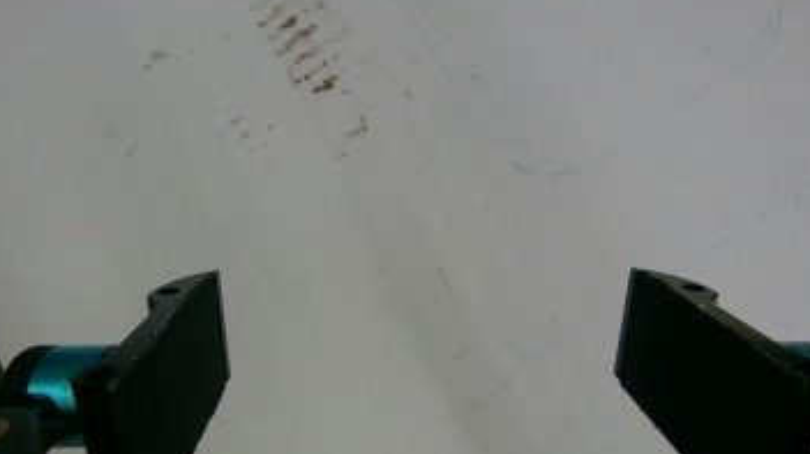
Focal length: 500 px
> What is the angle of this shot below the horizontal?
About 78 deg.
